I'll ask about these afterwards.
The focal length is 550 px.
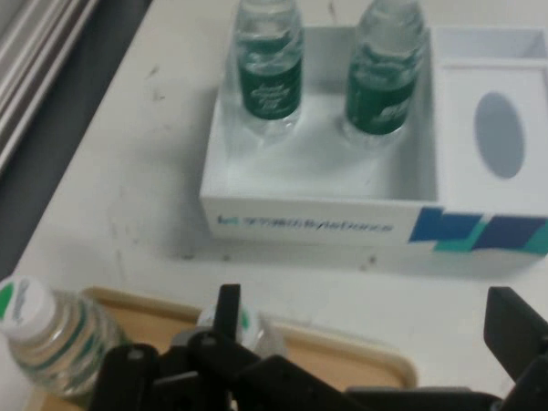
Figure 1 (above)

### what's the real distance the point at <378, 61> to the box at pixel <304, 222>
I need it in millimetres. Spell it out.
one hundred forty-eight millimetres

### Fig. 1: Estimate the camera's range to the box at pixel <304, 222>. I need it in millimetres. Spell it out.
four hundred seventy-six millimetres

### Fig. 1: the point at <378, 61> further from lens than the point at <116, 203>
no

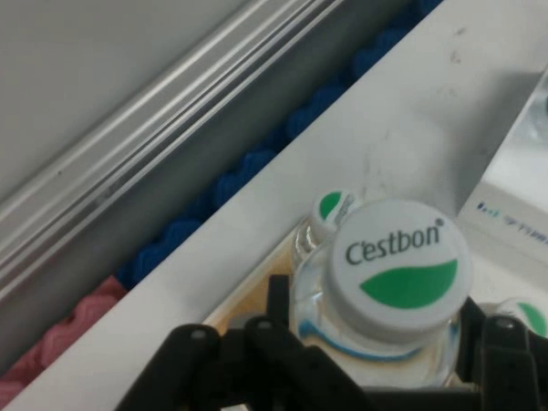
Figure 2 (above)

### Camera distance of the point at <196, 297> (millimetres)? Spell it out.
five hundred six millimetres

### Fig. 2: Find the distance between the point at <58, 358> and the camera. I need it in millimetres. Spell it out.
four hundred eighty-nine millimetres

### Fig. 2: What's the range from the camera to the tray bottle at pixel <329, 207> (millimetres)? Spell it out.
three hundred twenty-seven millimetres

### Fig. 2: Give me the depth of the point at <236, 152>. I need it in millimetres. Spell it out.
eight hundred twenty-seven millimetres

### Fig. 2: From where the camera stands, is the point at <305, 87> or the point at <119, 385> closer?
the point at <119, 385>

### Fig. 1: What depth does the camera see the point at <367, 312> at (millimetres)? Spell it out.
four hundred seventy-nine millimetres

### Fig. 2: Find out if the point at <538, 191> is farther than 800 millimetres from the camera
no

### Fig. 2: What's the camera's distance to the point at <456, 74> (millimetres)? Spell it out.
five hundred ninety-four millimetres

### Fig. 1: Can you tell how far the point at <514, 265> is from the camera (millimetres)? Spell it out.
four hundred ninety-three millimetres

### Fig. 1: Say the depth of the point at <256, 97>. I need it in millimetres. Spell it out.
five hundred thirteen millimetres

